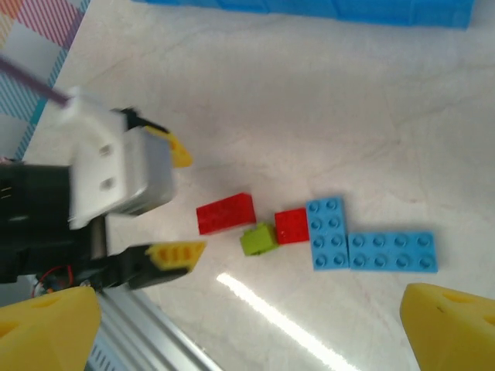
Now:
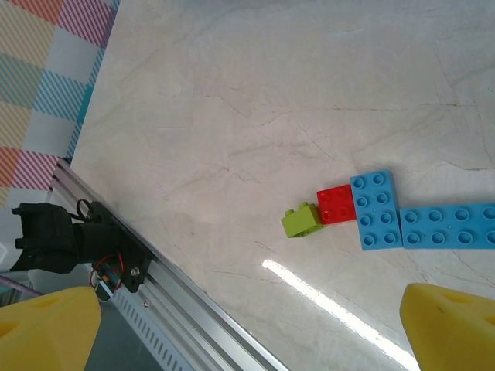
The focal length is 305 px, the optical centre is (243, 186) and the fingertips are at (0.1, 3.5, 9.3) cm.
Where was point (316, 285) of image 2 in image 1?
[270, 302]
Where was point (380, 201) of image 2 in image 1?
[332, 225]
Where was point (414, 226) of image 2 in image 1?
[360, 250]
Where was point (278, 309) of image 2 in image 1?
[232, 326]
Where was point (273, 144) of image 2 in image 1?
[235, 164]
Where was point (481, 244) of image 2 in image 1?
[415, 268]
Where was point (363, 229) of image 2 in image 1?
[316, 251]
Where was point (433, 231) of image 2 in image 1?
[376, 255]
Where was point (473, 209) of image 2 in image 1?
[409, 237]
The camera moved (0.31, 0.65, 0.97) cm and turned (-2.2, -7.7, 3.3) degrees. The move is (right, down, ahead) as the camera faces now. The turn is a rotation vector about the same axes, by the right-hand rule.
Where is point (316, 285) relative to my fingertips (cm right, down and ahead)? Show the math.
Same point in image 1: (270, 302)
Lens distortion: small
With the camera's turn undone = (270, 302) rotated by (2.2, 7.7, -3.3) degrees = (318, 288)
Disparity in y = 288 − 285 = 3 px, too small to triangulate
Depth ≈ 29.1 cm
Right of the camera = (x − centre x) × depth / focal length = (316 − 243) × 29.1 / 305 = 7.0 cm
Down from the camera = (y − centre y) × depth / focal length = (285 − 186) × 29.1 / 305 = 9.4 cm
Offset = (right, down, depth) − fingertips = (7.0, 9.4, 29.1) − (0.1, 3.5, 9.3) = (6.9, 5.9, 19.8) cm
Between the fingers? no
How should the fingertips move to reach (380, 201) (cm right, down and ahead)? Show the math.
Same point in image 1: (332, 225)
Lens distortion: small
With the camera's turn undone = (332, 225) rotated by (2.2, 7.7, -3.3) degrees = (380, 208)
Disparity in y = 208 − 201 = 7 px, too small to triangulate
Depth ≈ 24.7 cm
Right of the camera = (x − centre x) × depth / focal length = (380 − 243) × 24.7 / 305 = 11.1 cm
Down from the camera = (y − centre y) × depth / focal length = (201 − 186) × 24.7 / 305 = 1.2 cm
Offset = (right, down, depth) − fingertips = (11.1, 1.2, 24.7) − (0.1, 3.5, 9.3) = (11.0, -2.3, 15.4) cm
Between the fingers? no
